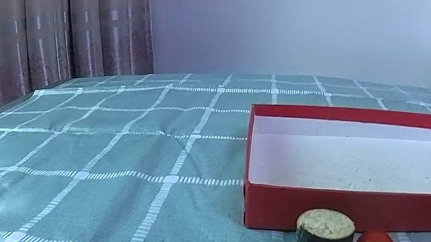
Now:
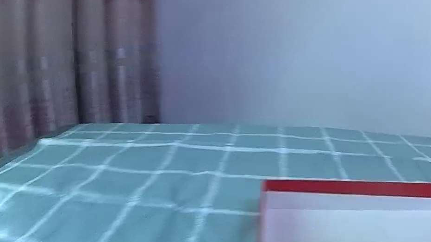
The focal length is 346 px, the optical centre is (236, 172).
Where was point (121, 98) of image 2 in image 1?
[115, 59]
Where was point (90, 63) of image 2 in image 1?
[84, 23]
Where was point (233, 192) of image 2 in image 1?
[223, 122]
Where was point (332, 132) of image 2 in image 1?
[324, 79]
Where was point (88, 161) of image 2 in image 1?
[81, 104]
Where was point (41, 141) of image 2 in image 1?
[36, 92]
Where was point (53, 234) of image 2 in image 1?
[43, 162]
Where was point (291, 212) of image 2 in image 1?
[281, 136]
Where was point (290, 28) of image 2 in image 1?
out of view
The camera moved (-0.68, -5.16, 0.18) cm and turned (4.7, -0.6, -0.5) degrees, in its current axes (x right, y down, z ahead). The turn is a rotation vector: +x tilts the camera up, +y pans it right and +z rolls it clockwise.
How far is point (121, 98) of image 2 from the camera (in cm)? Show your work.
In image 1: (115, 59)
Lens distortion: too large to triangulate
Depth by eye ≈ 126.3 cm
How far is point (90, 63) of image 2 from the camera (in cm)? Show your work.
In image 1: (84, 23)
Lens distortion: too large to triangulate
Depth by eye ≈ 100.4 cm
